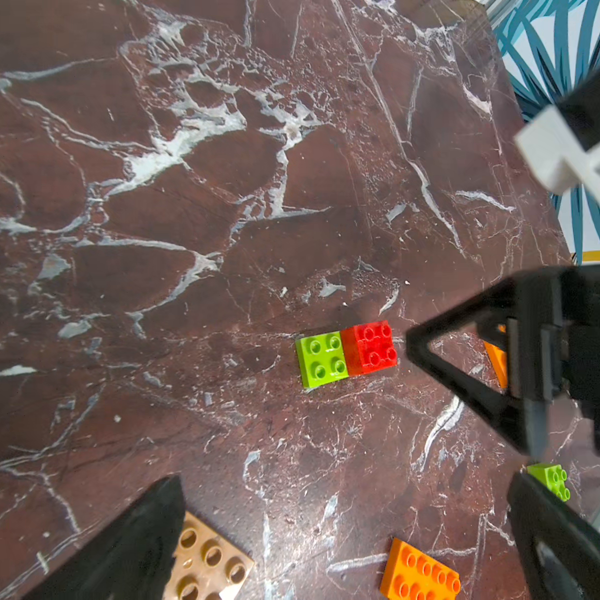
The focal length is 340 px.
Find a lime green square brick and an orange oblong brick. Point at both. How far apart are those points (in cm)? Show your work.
Lime green square brick: pixel (317, 348), depth: about 23.2 cm
Orange oblong brick: pixel (417, 578), depth: about 23.6 cm
Offset across the image: about 16.7 cm
Depth offset = 23.6 - 23.2 = 0.4 cm
Distance = sqrt(offset across the image^2 + depth offset^2) = sqrt(16.7^2 + 0.4^2) = 16.7 cm
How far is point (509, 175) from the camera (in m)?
0.478
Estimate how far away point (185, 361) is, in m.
0.195
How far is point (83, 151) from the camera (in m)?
0.191
